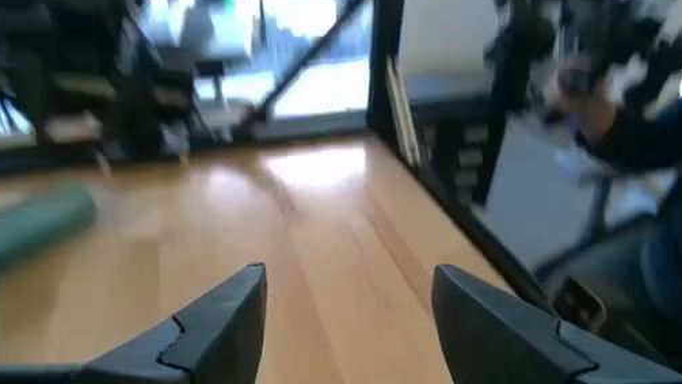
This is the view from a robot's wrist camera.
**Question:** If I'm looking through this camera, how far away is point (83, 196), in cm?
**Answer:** about 49.5 cm

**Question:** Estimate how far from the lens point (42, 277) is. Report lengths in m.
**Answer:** about 0.419 m

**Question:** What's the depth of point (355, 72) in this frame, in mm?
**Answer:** about 722 mm

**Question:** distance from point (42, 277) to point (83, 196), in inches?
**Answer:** about 4.4 in

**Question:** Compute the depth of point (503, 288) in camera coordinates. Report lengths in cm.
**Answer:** about 43.9 cm

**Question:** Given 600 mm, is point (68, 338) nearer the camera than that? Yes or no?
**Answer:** yes

